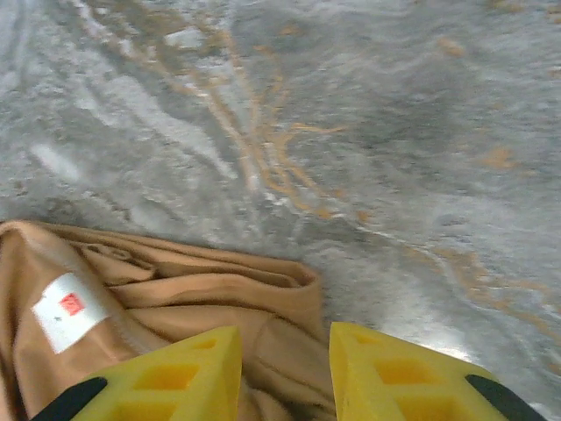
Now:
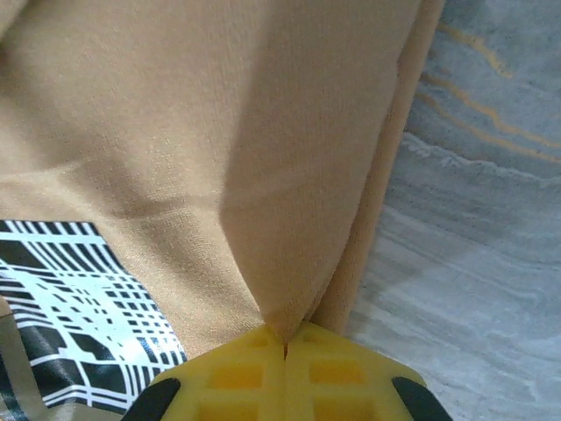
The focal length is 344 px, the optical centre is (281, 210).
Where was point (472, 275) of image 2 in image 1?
out of view
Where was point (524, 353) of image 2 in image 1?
out of view
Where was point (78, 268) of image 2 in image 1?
out of view
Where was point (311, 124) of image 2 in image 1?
out of view
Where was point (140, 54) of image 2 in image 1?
out of view
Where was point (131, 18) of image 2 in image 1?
out of view
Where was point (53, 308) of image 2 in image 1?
out of view
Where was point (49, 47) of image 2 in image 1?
out of view
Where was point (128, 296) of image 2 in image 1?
out of view
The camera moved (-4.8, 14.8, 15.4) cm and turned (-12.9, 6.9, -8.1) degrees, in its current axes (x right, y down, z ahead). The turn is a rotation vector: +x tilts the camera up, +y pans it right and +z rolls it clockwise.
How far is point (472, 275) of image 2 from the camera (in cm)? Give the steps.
Same point in image 1: out of view, so can't triangulate
Estimated depth ≈ 7.7 cm
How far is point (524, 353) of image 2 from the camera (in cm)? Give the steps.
Same point in image 1: out of view, so can't triangulate
Estimated depth ≈ 8.2 cm
